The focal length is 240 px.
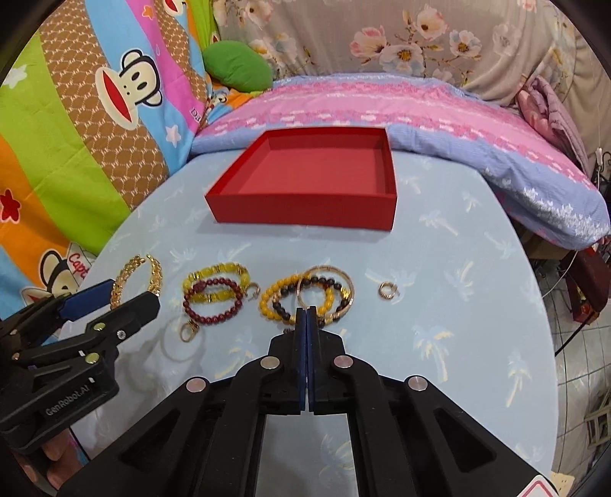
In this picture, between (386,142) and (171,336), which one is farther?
(386,142)

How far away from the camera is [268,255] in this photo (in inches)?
10.73

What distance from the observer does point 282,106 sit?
60.3 centimetres

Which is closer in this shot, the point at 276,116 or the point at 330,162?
the point at 330,162

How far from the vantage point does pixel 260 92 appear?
31.61 inches

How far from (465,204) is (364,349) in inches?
10.37

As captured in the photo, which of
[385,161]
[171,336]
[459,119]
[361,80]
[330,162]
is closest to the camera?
[171,336]

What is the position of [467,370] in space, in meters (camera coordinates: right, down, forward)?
(0.141, 0.099, 0.154)

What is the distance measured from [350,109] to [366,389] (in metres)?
0.639

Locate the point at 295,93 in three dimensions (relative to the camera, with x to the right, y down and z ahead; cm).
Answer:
(-4.3, -61.3, 73.0)

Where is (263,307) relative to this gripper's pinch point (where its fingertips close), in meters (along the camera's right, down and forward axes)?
(-0.043, 0.012, 0.094)

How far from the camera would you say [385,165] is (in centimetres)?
35.5

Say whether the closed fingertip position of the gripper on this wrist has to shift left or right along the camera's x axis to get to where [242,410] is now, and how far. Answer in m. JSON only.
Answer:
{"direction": "left", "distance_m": 0.019}

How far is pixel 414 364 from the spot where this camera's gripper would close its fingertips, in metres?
0.112

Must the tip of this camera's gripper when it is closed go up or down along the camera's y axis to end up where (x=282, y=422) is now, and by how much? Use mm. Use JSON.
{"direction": "down", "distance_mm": 95}

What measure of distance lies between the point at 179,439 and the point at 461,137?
1.992ft

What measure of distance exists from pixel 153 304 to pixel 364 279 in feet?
0.622

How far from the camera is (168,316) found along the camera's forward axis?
0.233 m

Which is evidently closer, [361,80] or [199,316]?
[199,316]

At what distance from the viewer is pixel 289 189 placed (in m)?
0.355

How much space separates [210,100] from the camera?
65.2 centimetres

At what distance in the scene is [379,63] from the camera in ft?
2.675

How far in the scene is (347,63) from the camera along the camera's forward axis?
85.7 centimetres

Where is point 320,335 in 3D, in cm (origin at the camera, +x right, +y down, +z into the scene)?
(0.6, 3.3, 9.7)

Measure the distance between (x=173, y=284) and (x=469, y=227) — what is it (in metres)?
0.391

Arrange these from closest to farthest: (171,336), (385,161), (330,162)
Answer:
(171,336), (385,161), (330,162)

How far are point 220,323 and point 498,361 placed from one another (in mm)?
277
